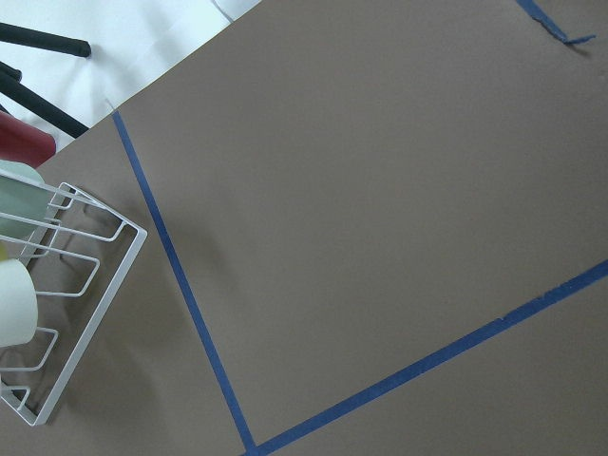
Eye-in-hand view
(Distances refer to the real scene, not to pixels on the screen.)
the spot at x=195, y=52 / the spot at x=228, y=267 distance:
25 centimeters.
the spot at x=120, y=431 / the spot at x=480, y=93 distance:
45 centimeters.
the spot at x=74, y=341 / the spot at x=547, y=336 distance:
44 centimeters.
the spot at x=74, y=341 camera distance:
46 centimeters.
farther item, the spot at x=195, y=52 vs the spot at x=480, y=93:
The spot at x=195, y=52.
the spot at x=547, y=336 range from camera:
33 centimeters.
